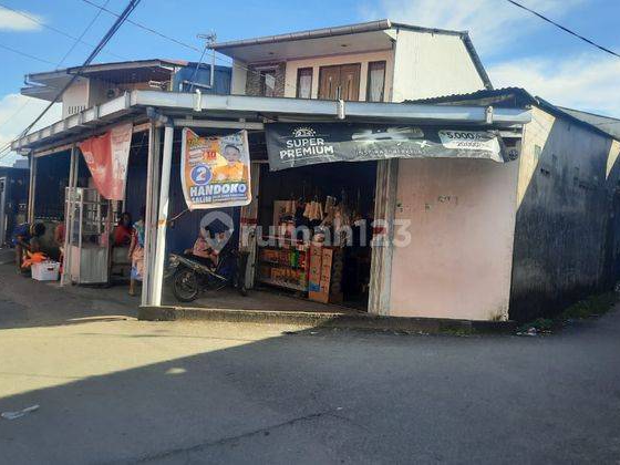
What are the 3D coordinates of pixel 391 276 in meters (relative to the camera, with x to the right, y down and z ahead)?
(1.37, 0.74, 9.07)

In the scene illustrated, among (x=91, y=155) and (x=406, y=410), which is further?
(x=91, y=155)

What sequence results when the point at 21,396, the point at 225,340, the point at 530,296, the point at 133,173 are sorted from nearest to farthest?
the point at 21,396 → the point at 225,340 → the point at 530,296 → the point at 133,173

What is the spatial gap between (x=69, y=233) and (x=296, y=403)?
8555mm

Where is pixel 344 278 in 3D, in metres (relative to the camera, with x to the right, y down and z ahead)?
(0.69, 0.92, 10.70)

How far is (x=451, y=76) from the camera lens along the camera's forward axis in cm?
1676

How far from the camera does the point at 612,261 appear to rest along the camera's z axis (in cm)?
1644

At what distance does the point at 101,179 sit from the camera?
10022mm

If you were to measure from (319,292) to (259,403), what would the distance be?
5.41 metres

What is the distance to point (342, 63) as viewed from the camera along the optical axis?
52.9 ft

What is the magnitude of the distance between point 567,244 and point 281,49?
9.81 meters

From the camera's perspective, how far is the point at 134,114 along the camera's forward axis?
29.6ft

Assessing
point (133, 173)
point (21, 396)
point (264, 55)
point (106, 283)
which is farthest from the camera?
point (264, 55)

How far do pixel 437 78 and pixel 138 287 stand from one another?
34.8 ft

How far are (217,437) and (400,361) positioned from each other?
3175 millimetres

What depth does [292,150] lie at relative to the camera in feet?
26.4

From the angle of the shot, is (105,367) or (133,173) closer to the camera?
(105,367)

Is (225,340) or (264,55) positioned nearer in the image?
(225,340)

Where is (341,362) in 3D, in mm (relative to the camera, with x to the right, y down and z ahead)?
(387, 1598, 6586)

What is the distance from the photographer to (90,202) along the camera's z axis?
12.0 meters

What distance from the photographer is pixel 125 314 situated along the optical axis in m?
8.91

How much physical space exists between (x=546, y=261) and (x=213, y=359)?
6.71 m

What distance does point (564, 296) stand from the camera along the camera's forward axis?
1128 centimetres
